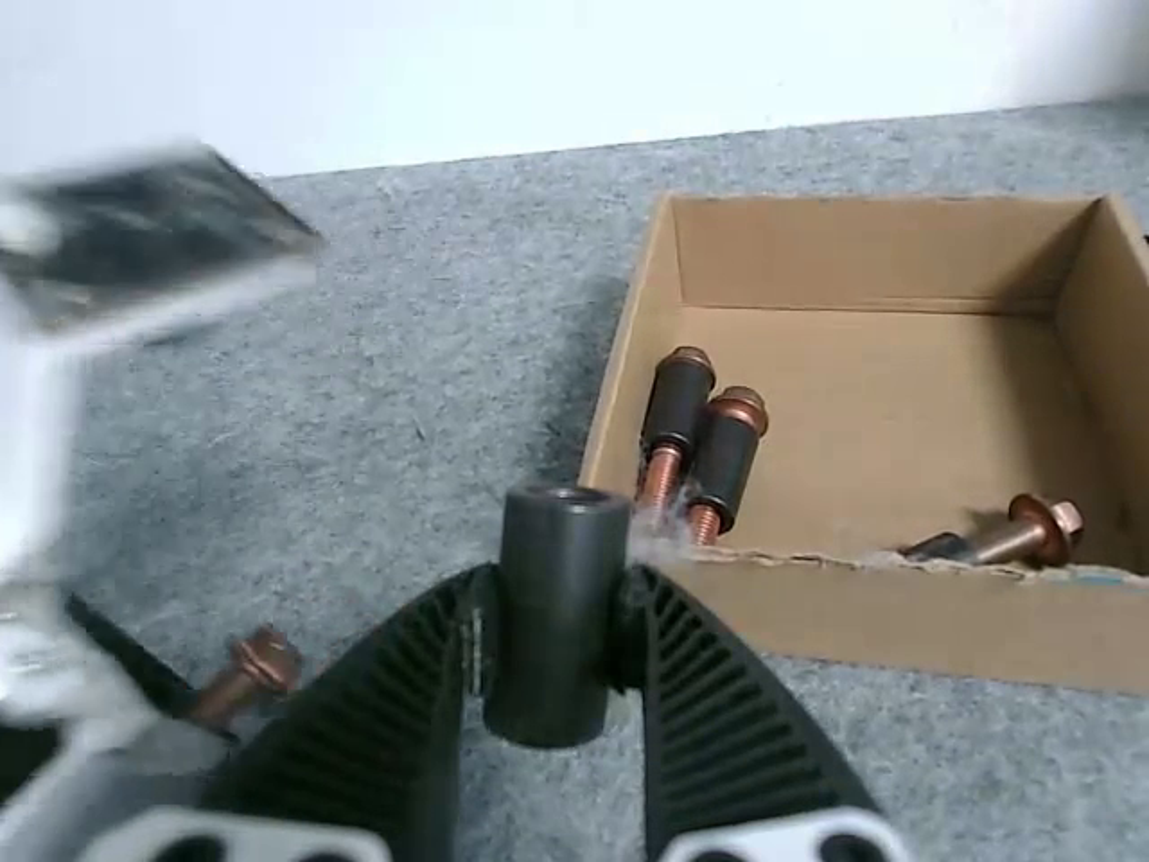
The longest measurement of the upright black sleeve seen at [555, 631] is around 38 mm.
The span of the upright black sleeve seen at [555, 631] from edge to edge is 17 mm.
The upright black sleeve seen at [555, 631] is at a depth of 117 mm.
